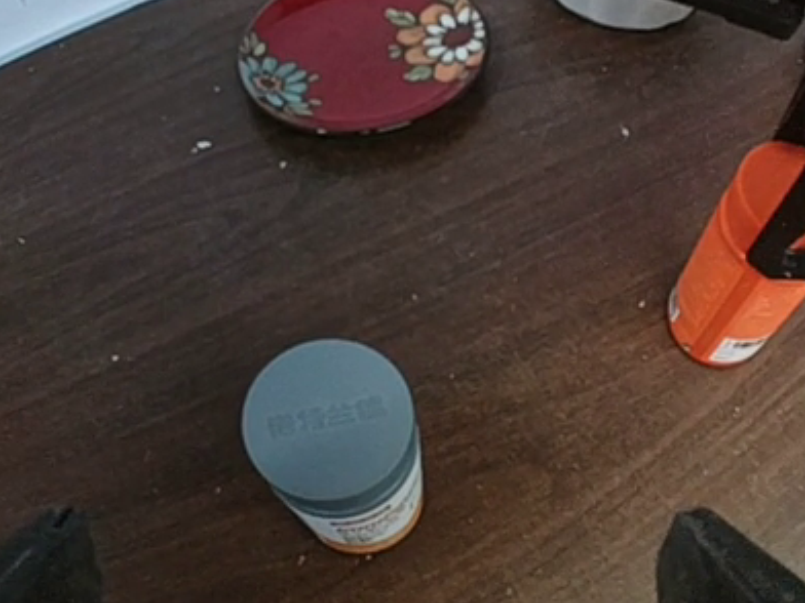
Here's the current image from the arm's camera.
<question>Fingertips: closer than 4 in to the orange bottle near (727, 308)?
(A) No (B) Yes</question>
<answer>A</answer>
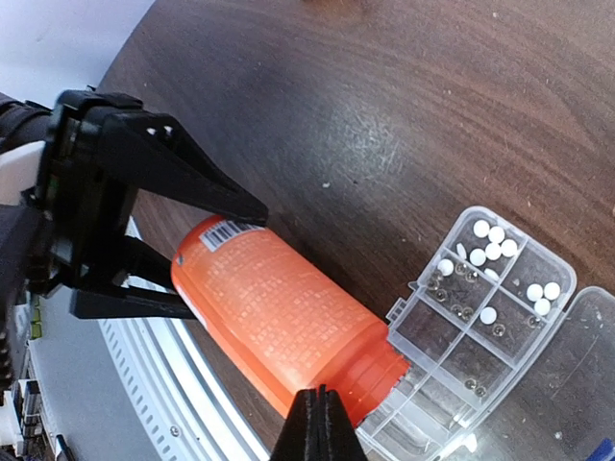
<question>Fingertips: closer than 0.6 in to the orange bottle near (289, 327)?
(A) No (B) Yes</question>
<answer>A</answer>
